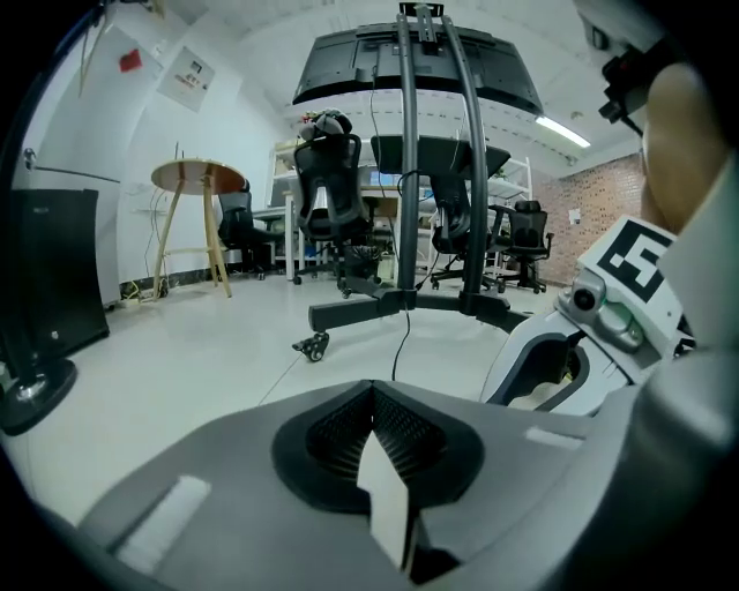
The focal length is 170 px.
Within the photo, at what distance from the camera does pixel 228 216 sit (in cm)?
128.1

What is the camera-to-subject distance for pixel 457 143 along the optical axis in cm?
40.6

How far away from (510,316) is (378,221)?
2217mm

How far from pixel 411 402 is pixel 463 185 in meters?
1.527

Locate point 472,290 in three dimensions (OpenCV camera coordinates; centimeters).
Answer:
(29.4, -1.5, 44.8)

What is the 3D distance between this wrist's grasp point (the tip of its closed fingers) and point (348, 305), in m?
0.271

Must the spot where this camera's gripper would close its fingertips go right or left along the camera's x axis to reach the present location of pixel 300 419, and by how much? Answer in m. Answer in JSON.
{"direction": "left", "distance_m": 0.034}

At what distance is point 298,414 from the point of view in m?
0.061

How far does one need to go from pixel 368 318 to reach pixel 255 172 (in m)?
2.678

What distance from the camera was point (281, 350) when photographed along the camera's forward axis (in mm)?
386

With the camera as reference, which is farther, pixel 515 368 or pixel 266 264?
pixel 266 264

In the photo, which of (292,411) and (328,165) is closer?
(292,411)

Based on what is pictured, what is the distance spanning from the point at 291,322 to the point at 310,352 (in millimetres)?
267

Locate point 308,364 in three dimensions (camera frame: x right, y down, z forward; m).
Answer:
(-0.125, 0.144, 0.342)

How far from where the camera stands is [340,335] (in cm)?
48.5

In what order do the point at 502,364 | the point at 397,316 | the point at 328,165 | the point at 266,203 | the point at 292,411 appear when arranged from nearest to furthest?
the point at 292,411 < the point at 502,364 < the point at 397,316 < the point at 328,165 < the point at 266,203

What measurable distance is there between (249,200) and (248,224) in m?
0.311

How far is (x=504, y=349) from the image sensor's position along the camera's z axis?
127 mm

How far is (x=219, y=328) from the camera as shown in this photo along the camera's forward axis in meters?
0.458

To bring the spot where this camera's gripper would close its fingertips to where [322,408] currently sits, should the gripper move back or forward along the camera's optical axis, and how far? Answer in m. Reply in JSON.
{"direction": "back", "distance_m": 0.041}

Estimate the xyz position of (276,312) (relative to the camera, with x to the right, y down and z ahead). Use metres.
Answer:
(-0.366, 0.066, 0.646)

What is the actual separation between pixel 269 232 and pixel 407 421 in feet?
6.087

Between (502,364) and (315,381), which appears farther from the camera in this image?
(315,381)

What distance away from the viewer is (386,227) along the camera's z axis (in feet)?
7.744

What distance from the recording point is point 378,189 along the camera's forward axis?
117.9 centimetres

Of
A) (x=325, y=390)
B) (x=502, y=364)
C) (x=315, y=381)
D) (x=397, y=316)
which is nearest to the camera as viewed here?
(x=325, y=390)

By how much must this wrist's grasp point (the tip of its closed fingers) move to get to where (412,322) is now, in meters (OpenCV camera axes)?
(0.149, 0.042, 0.489)
